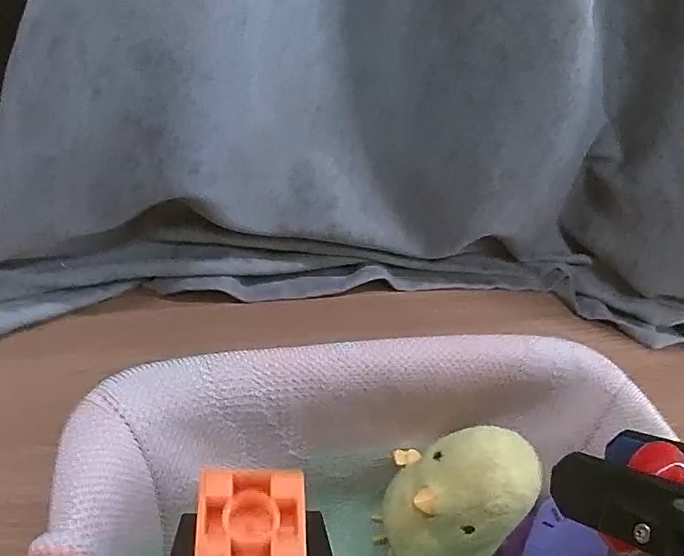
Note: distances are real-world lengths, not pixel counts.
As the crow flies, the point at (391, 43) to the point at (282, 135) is 10.8 centimeters.
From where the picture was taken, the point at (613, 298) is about 48.1 centimeters away.
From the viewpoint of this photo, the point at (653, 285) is 44.6 centimeters away.
